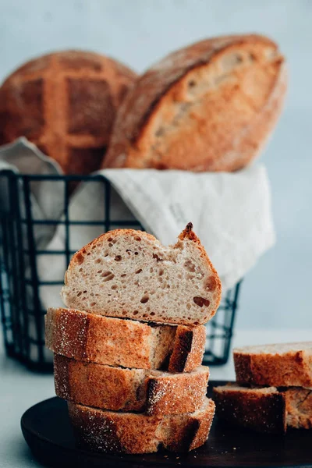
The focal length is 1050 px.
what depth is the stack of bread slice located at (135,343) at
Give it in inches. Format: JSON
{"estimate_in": 29.5}

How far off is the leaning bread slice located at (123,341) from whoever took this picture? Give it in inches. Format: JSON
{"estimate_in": 29.5}

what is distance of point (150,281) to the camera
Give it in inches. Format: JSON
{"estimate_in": 30.2}

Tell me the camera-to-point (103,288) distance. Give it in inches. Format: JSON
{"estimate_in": 30.4}

